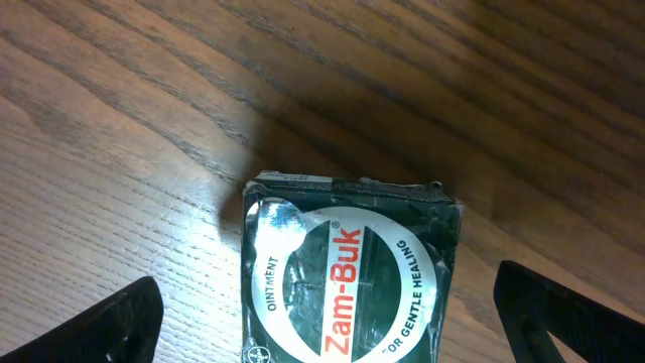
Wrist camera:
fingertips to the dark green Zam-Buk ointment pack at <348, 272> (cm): 1.2
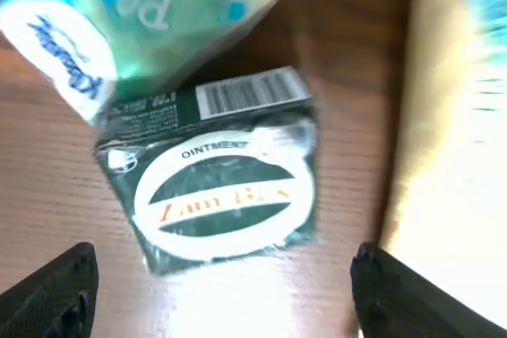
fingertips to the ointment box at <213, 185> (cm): 3.4
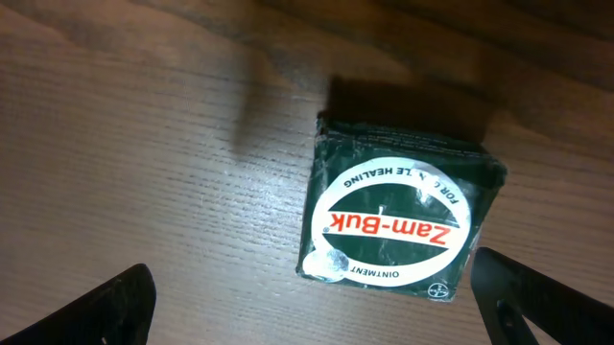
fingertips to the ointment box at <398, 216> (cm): 4.1
